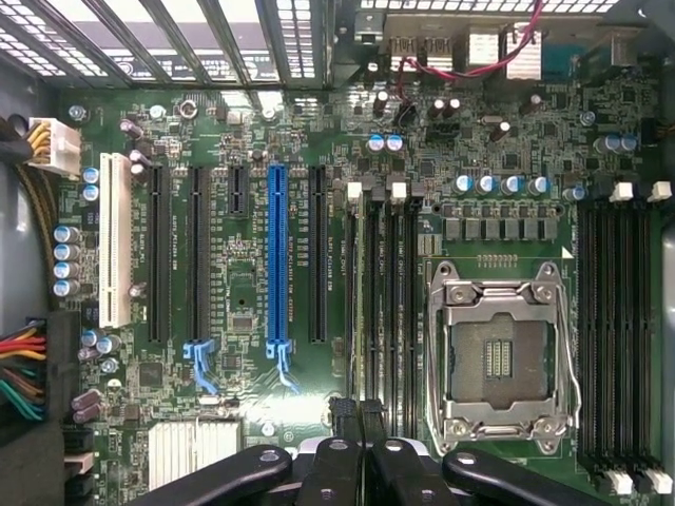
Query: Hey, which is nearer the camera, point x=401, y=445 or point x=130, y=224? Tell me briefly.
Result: Point x=401, y=445, it seems.
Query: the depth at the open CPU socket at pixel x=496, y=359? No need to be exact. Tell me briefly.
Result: About 22 centimetres.
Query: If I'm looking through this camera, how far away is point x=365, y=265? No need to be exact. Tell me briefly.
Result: I'd estimate 22 centimetres.
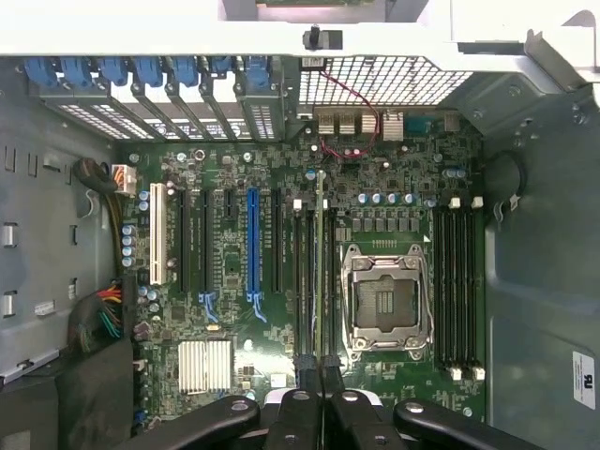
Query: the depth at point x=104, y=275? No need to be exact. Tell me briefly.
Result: About 31 centimetres.
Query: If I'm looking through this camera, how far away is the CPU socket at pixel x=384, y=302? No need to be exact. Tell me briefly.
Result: I'd estimate 33 centimetres.
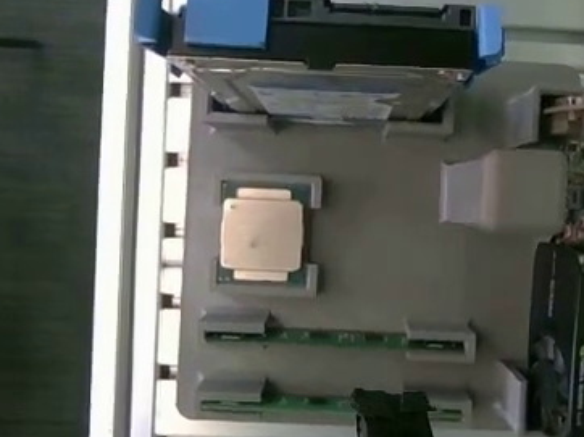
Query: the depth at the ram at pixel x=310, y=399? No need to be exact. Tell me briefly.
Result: About 35 centimetres.
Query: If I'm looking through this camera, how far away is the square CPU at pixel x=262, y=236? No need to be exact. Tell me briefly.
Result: I'd estimate 34 centimetres.
